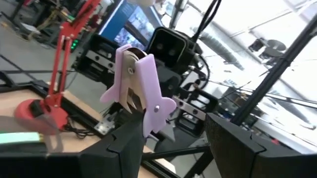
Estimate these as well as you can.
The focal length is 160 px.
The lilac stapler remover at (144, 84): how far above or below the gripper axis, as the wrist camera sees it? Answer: Up: 0.031 meters.
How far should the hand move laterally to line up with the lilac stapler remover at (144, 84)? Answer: Left: 0.018 meters.
